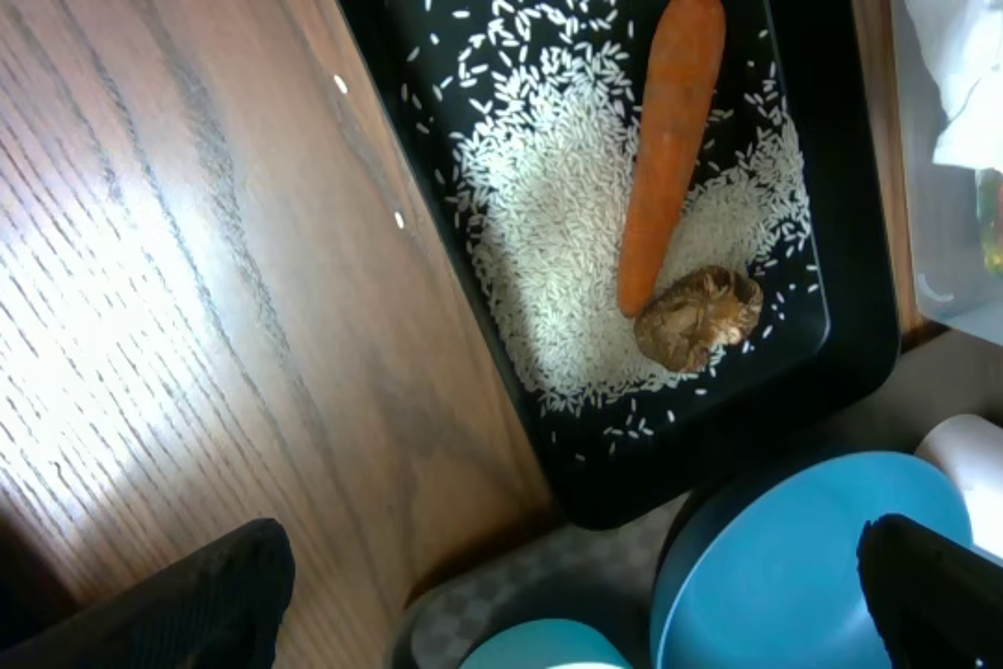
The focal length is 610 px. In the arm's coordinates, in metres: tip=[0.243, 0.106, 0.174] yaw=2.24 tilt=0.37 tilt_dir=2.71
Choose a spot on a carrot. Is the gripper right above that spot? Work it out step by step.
Carrot: at (691, 30)
Spot straight below the gripper: (438, 297)
Gap right in the picture ≈ 0.098 m
Gap up in the picture ≈ 0.106 m
Picture right, in the arm's axes = (cos(yaw), sin(yaw)) = (cos(2.24), sin(2.24)) = (-0.620, 0.784)
Picture up, in the arm's axes = (-sin(yaw), cos(yaw)) = (-0.784, -0.620)
Move = gap right · picture right + gap up · picture up = 0.098 · (-0.620, 0.784) + 0.106 · (-0.784, -0.620) = (-0.144, 0.011) m
Target = tip + move = (0.243, 0.106) + (-0.144, 0.011) = (0.099, 0.117) m
Length of the move = √((-0.144)² + 0.011²) = 0.144 m
Lined up (within 0.02 m)? 0.144 ≥ 0.02, so no
